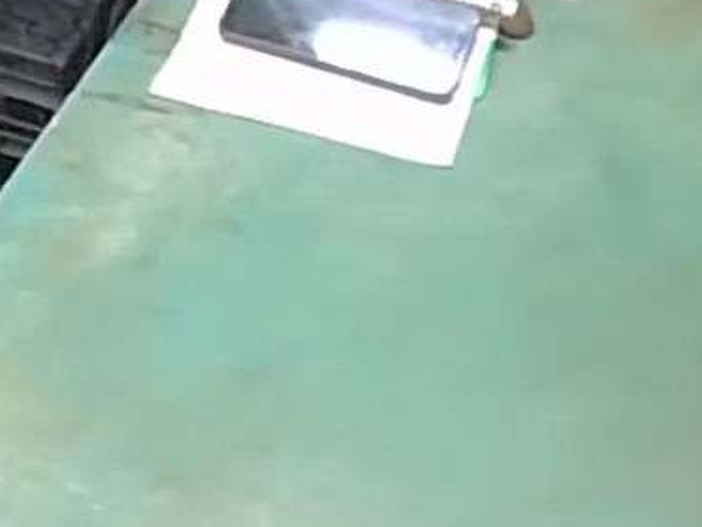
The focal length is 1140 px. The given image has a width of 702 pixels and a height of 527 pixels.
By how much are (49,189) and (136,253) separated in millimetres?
73

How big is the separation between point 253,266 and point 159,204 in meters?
0.071

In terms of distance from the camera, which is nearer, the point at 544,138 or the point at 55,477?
the point at 55,477

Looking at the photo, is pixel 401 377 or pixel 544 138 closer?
pixel 401 377

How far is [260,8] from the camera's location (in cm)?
78.4

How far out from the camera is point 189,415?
22.03 inches

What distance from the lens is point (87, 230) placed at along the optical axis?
2.103ft

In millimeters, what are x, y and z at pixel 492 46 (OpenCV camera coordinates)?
(96, -148, 786)

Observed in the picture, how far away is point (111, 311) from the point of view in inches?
23.85

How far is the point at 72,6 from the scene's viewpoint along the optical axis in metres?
1.097

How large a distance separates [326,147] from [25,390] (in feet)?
0.826

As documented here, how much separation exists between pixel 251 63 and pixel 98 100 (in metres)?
0.104

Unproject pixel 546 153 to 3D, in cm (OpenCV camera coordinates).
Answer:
(12.3, -6.9, 72.3)

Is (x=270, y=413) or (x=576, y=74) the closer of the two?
(x=270, y=413)

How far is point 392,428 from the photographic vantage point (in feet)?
1.856

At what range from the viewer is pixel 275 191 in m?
0.677

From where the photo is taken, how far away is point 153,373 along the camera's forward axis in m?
0.578

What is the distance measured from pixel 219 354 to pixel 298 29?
0.282 m

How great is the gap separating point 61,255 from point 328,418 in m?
0.182

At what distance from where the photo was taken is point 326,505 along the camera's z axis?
531mm

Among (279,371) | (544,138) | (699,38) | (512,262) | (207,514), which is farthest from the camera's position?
(699,38)

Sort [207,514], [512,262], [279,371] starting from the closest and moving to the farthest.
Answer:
[207,514]
[279,371]
[512,262]

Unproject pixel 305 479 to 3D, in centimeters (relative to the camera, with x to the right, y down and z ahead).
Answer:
(-2.2, 10.3, 53.8)
